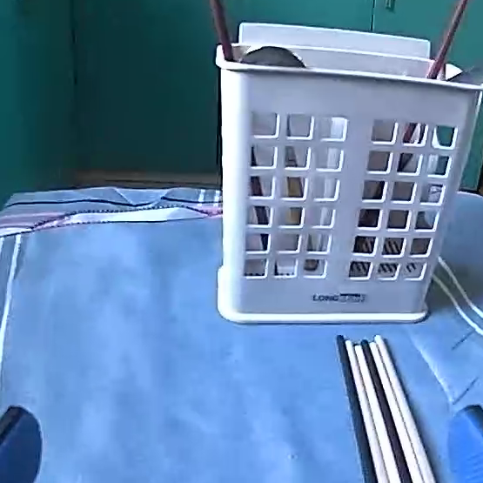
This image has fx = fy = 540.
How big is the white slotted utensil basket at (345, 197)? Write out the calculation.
Actual size: about 18.3 cm
Edge pixels: (351, 31), (351, 323)
Size in pixels = 323 - 31 = 292 px
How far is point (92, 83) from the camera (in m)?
1.45
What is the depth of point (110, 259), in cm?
37.6
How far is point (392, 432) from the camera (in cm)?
25.6
